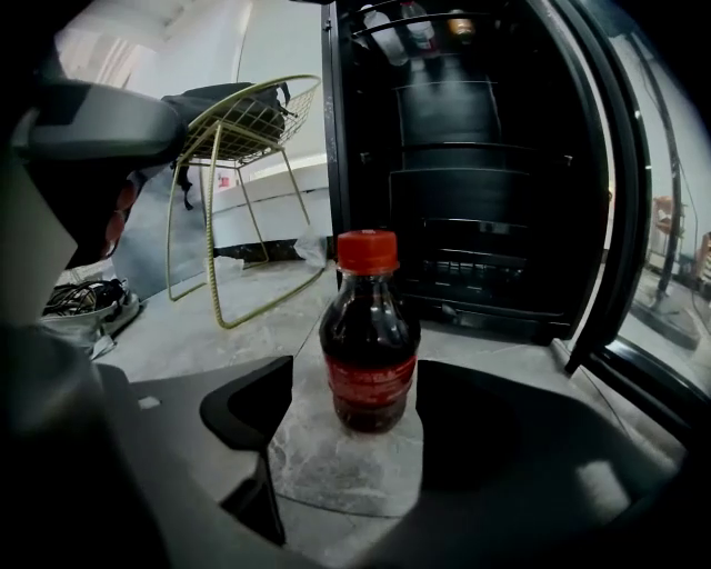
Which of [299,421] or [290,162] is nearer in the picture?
[299,421]

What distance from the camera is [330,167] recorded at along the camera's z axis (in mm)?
220

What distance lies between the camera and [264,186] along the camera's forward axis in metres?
0.655

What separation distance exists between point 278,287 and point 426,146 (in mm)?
598

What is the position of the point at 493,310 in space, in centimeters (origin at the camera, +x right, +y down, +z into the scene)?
(21.9, 4.7, 21.3)

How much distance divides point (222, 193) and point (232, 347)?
87.4 centimetres

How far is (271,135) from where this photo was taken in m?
0.386

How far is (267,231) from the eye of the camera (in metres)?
0.740

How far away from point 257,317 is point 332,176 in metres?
0.312

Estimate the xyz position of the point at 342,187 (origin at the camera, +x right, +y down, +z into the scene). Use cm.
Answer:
(-1.5, -13.8, 22.9)

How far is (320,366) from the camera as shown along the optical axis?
210 mm

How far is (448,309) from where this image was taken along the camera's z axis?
24.6 centimetres

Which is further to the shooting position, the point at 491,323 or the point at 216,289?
the point at 216,289

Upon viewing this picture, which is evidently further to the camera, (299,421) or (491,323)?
(491,323)

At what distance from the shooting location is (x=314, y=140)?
71.3cm

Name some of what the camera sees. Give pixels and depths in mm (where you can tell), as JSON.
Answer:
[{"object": "fridge", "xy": [468, 200], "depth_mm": 307}, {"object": "gold wire chair", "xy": [240, 155]}, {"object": "soda bottle", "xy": [368, 345], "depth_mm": 91}]

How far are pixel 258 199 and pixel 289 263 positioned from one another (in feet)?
1.155

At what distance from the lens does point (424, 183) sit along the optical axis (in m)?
0.325
